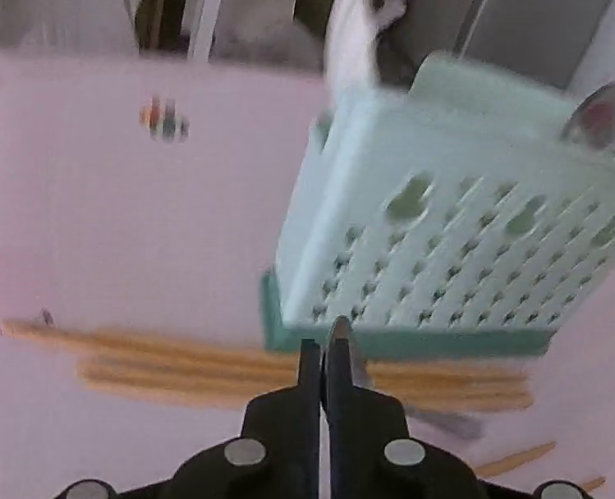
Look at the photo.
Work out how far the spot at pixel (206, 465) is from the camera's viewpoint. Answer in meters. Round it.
Estimated at 0.08 m.

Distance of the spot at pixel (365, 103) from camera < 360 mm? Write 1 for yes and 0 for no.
1

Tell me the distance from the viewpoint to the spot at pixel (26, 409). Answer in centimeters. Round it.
The depth is 19 cm.

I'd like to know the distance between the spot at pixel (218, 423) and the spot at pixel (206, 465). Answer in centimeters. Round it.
About 15 cm, straight-line.

